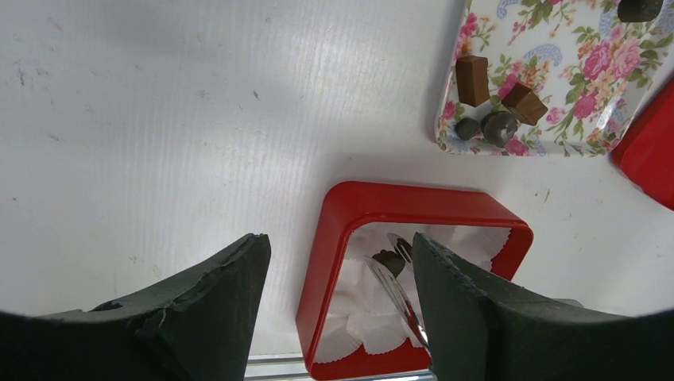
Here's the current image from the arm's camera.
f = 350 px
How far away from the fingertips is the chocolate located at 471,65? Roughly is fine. 18 centimetres
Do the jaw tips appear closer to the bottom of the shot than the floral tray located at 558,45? Yes
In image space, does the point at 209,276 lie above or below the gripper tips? Below
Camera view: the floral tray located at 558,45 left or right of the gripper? Right
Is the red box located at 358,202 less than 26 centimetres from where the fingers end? Yes
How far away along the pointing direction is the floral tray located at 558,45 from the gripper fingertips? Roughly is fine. 19 centimetres
